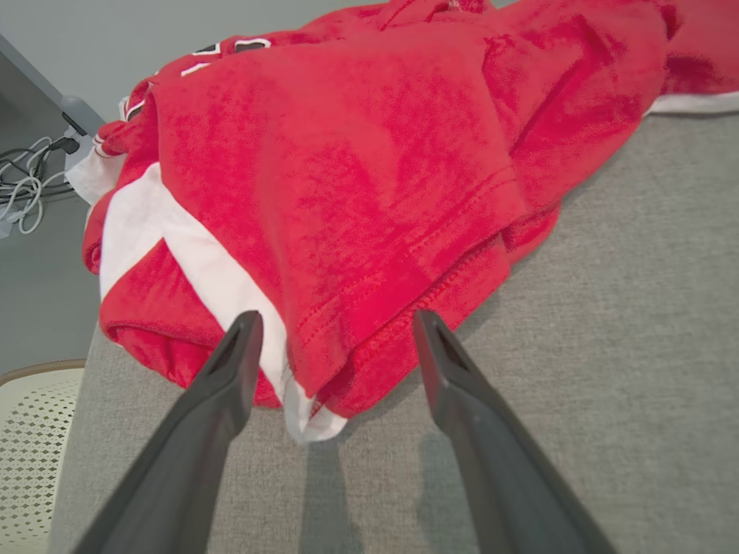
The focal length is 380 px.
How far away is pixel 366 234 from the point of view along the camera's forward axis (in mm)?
134

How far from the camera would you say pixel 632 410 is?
0.13 meters

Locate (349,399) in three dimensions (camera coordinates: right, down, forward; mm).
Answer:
(-7, 41, 128)

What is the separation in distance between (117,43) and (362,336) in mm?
600

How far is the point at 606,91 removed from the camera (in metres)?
0.17

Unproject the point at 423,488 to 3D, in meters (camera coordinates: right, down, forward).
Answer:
(0.018, 0.075, 0.137)

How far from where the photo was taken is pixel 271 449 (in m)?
0.15

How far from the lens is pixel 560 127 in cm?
17.6

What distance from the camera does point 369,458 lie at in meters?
0.14

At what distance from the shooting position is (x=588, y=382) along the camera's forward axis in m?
0.14

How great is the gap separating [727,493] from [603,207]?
109 millimetres

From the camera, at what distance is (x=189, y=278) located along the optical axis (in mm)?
150

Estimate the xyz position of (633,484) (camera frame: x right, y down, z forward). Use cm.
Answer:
(8.3, 6.6, 12.5)

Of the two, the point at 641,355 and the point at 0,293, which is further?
the point at 0,293

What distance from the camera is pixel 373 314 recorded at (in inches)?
5.01

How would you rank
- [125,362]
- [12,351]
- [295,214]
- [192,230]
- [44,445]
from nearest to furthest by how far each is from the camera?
[295,214] < [192,230] < [125,362] < [44,445] < [12,351]

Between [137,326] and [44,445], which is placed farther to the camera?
[44,445]

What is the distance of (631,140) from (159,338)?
0.771ft

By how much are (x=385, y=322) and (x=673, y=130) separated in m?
0.17

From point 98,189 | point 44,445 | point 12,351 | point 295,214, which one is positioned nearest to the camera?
point 295,214

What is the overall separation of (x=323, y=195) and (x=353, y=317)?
46 mm

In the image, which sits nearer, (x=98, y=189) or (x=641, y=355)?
(x=641, y=355)

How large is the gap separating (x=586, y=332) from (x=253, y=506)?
0.14 m
